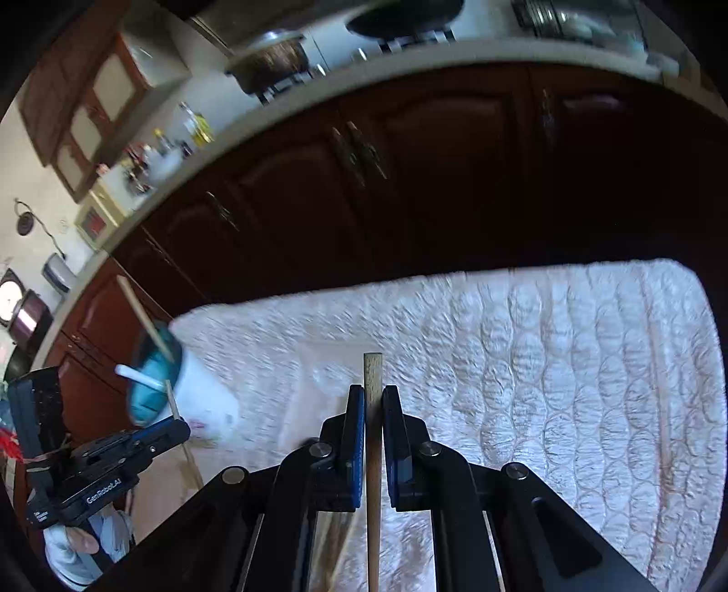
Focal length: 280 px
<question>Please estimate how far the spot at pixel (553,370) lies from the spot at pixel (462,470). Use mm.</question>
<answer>approx. 187 mm</answer>
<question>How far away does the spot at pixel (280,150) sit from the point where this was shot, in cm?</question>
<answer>approx. 51.5 cm</answer>
